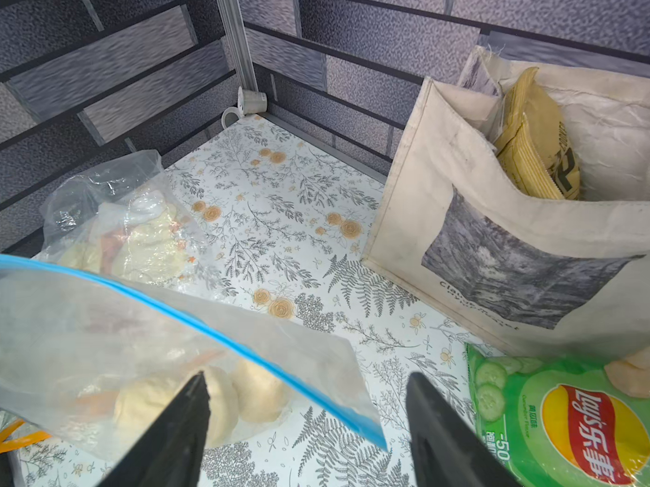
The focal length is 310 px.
> Turned upside down by a half turn, would the image show the canvas tote located at x=528, y=269 in its right half?
Options: yes | no
no
> In a top-to-bottom list of what's in the photo, would the green crisp packet located at x=590, y=423 be placed ahead of the canvas tote located at x=528, y=269?
Options: no | yes
no
